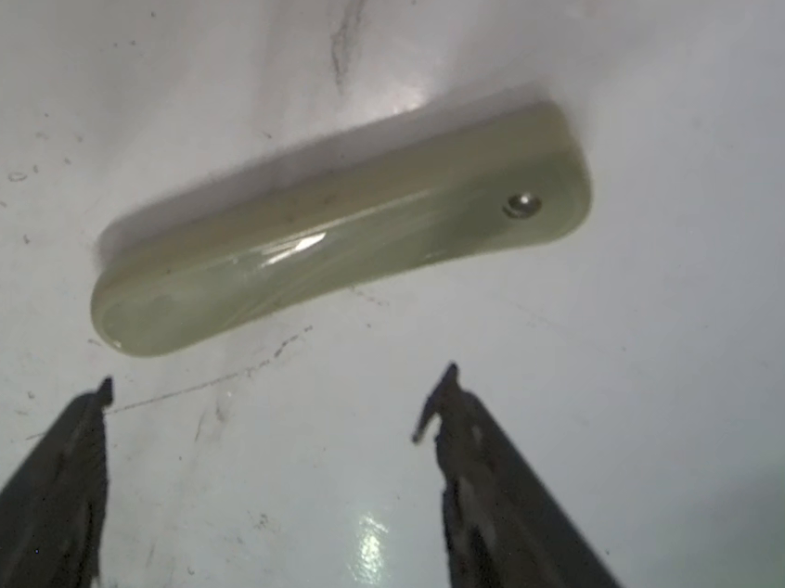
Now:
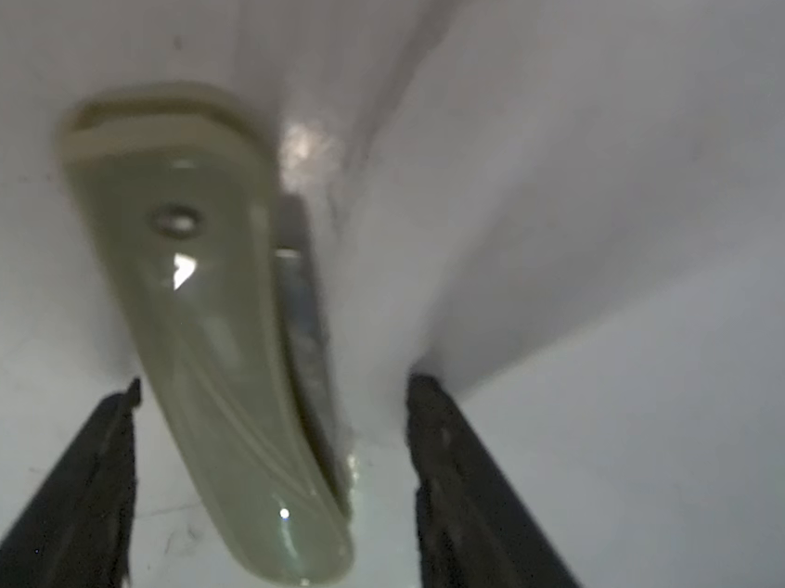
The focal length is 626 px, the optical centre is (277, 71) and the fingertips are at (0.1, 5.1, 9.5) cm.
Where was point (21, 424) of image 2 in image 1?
[86, 288]
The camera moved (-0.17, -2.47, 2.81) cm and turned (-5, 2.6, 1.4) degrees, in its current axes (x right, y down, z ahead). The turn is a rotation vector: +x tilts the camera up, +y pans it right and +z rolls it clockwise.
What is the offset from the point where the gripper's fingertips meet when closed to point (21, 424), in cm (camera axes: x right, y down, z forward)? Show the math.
Match in image 1: (86, 288)
Lens distortion: small
With the camera's turn undone = (86, 288) rotated by (5, -2.6, -1.4) degrees = (65, 236)
Parallax in y = 236 - 424 = -188 px
Pixels from centre = 236 - 71 = 165 px
Depth = (focal length × move down - pixels from centre × move ahead) / parallax = (626 × (-2.47) - 165 × 2.81) / (-188) = (-1546.22 - 463.65) / (-188) = -2009.87 / (-188) = 10.7 cm
Right of the camera ≈ -4.4 cm
Down from the camera ≈ 5.6 cm
Offset = (right, down, depth) - fingertips = (-4.4, 5.6, 10.7) - (0.1, 5.1, 9.5) = (-4.5, 0.5, 1.2) cm
Between the fingers? maybe
